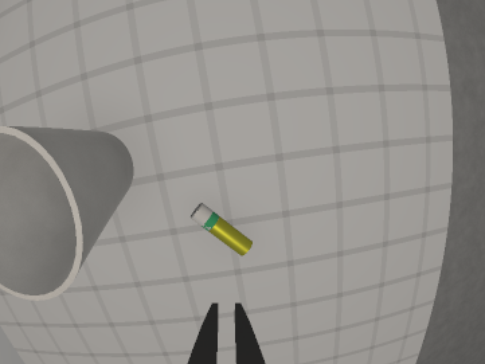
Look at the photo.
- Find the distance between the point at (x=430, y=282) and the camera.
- 25.4 centimetres.
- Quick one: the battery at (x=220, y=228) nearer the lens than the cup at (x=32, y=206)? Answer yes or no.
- No.
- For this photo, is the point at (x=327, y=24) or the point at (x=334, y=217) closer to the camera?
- The point at (x=327, y=24).
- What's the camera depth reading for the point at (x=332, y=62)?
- 20.0 centimetres.
